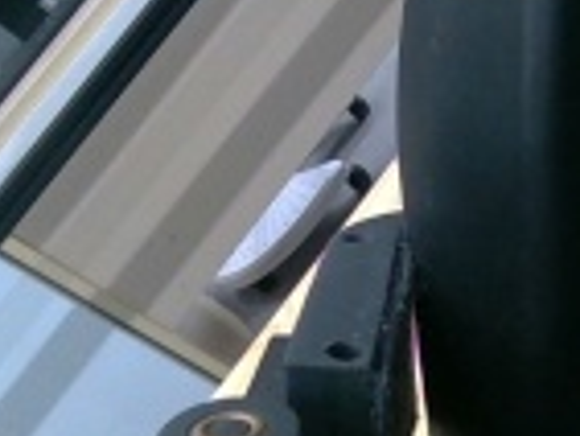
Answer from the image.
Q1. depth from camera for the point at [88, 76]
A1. ~46.9 inches

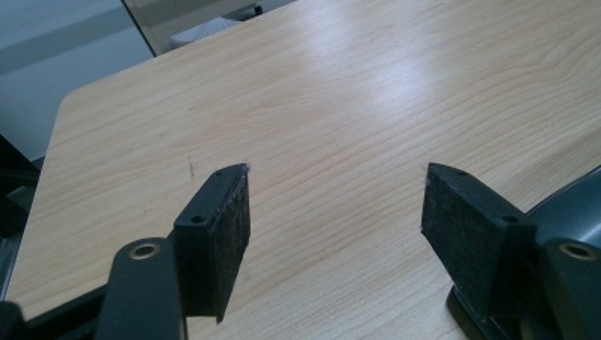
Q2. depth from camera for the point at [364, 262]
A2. ~7.5 inches

